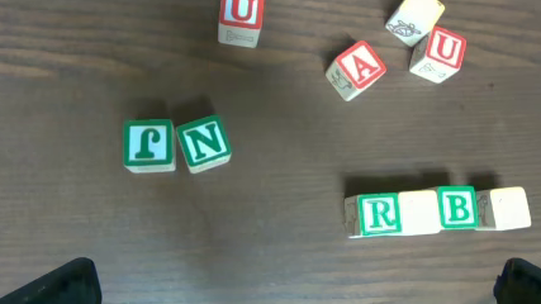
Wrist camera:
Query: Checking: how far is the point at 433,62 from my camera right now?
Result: Maybe 0.311 metres.
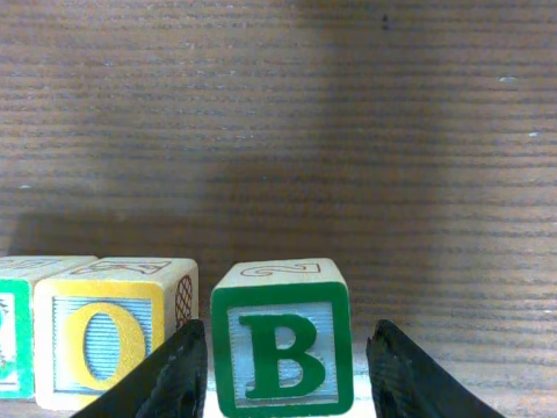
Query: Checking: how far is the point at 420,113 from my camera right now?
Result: Maybe 0.107 metres.
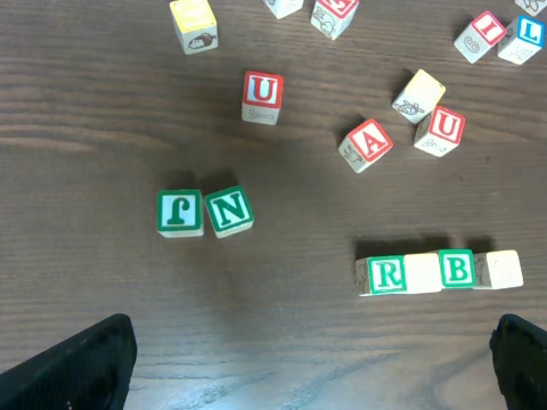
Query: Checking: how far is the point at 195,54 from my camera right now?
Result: Maybe 0.331 metres.
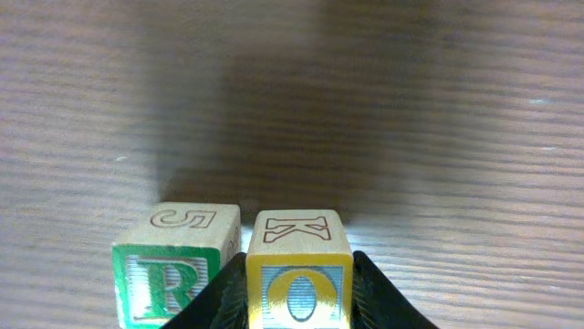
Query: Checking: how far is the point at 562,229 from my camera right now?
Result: Maybe 0.111 metres.
